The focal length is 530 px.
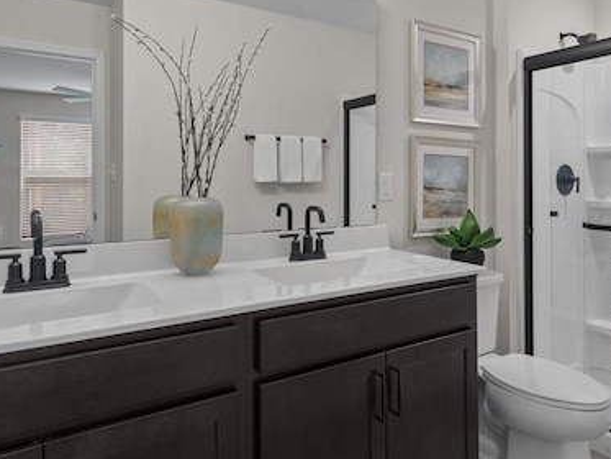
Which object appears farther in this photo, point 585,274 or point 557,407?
point 585,274

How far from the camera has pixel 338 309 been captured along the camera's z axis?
1455 millimetres

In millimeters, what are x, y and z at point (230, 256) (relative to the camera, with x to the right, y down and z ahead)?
(-260, 90, 1900)

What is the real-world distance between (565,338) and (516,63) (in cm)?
143

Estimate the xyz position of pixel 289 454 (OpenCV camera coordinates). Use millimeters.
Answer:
(-36, 570, 1409)

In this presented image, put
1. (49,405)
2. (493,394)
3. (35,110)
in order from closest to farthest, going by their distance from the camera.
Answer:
(49,405) < (35,110) < (493,394)

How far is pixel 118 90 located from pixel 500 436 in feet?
6.27

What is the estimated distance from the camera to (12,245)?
159cm

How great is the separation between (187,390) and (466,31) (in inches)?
81.8

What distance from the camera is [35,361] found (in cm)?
109

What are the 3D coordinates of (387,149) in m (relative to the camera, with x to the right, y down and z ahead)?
(0.36, -0.35, 2.25)

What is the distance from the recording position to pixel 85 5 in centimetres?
163

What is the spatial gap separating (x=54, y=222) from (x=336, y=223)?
3.27 ft

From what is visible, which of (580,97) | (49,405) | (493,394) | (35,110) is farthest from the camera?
(580,97)

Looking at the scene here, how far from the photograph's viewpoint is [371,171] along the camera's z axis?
2.19 metres

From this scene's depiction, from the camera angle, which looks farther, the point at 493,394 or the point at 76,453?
the point at 493,394

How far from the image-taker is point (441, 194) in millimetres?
2421

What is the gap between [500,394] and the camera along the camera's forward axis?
6.42ft

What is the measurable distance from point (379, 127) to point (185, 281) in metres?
1.07

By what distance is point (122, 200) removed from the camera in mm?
1725

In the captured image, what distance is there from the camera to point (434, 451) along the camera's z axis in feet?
5.54

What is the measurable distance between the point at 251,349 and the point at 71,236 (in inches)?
27.8

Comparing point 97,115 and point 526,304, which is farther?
point 526,304
